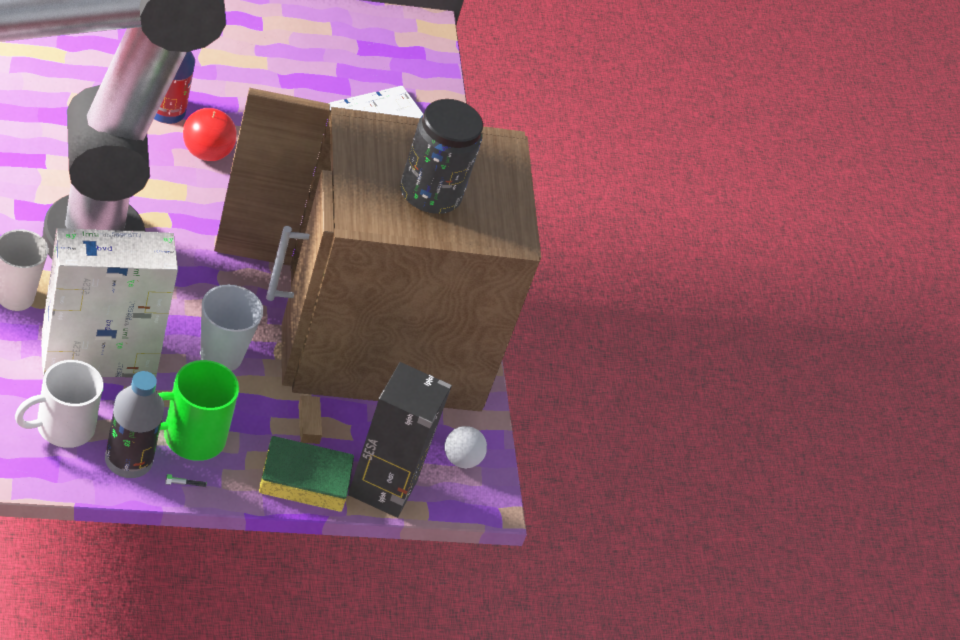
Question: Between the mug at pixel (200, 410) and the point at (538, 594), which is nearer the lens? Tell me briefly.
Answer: That would be the mug at pixel (200, 410).

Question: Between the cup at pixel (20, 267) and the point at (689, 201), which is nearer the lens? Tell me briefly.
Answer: That would be the cup at pixel (20, 267).

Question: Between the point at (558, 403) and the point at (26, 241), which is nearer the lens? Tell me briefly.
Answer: That would be the point at (26, 241).

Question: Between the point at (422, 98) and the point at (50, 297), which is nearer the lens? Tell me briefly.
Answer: That would be the point at (50, 297).

